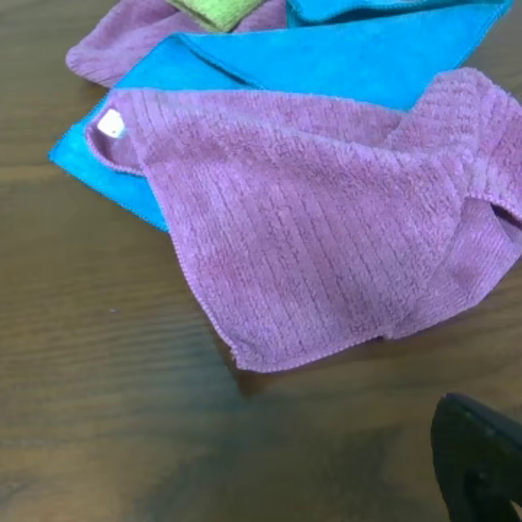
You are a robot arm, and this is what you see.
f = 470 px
How far must the end effector move forward until its tips are level with the purple cloth at (132, 34) (m)?
around 0.355 meters

How far must the end effector move forward until its tips are level with the blue cloth at (370, 60) (m)?
around 0.256 meters

Before grasping the purple cloth at (132, 34), should you move the gripper right? Yes or no?
no

Tell me whether the blue cloth at (370, 60) is above or below the gripper axis in the wrist view, and how far. (Unit: m)
up 0.063 meters

Is the blue cloth at (370, 60) left or right of the gripper, and by how much (m)?
right 0.110 meters

In the picture from the camera on the wrist, what's the up/down difference between the purple cloth at (132, 34) and the gripper's direction line (m)?
up 0.079 meters

